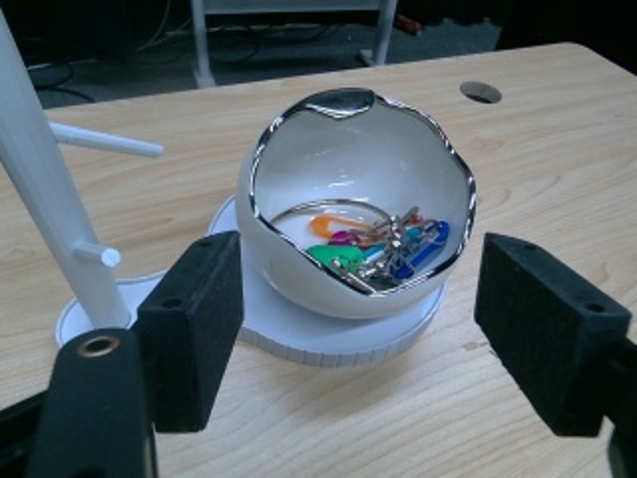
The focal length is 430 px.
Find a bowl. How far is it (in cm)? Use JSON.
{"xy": [357, 178], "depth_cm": 29.8}
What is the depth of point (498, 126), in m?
0.455
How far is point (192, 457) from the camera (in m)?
0.218
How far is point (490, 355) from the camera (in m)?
0.274
